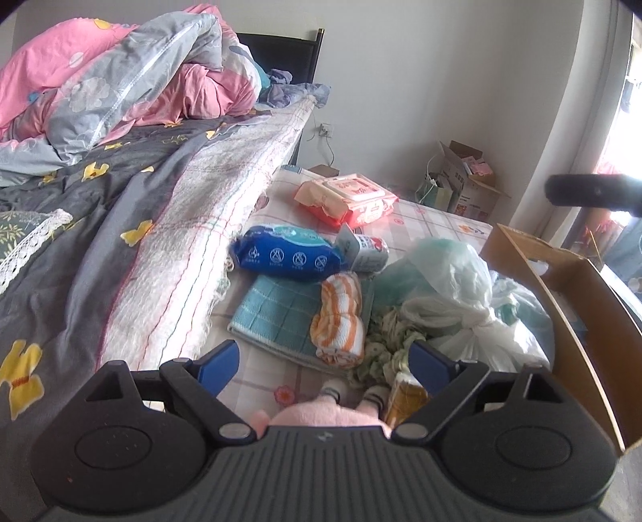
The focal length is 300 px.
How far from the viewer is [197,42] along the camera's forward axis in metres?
0.654

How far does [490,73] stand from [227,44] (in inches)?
68.58

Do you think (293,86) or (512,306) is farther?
(293,86)

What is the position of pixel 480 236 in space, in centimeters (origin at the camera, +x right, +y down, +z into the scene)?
(38.0, -9.0, 65.2)

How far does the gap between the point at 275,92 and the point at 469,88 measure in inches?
52.71

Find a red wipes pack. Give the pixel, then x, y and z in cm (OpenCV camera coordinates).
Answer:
(345, 198), at (3.7, -12.6, 49.6)

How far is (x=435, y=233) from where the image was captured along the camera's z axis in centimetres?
59.8

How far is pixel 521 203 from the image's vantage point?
57.76 inches

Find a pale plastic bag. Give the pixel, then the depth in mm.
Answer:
[445, 277], 292 mm

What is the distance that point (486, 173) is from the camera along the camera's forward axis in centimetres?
160.8

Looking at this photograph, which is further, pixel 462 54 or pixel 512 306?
pixel 462 54

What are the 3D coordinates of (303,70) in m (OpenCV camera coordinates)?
(-0.122, -1.243, 1.529)

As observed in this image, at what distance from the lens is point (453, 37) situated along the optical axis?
4.468ft

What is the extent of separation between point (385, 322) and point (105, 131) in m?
0.763

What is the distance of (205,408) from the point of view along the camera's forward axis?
6.8 centimetres

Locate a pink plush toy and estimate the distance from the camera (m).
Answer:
[321,415], 0.185 m

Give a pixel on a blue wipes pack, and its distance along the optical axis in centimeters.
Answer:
[285, 257], 34.3 centimeters

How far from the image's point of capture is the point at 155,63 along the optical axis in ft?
1.709

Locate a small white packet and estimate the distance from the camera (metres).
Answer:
[367,249], 0.397 metres

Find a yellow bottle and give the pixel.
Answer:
[405,397]

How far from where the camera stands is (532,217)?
150.9cm

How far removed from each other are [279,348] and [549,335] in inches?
11.56

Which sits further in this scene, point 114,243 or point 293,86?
point 293,86
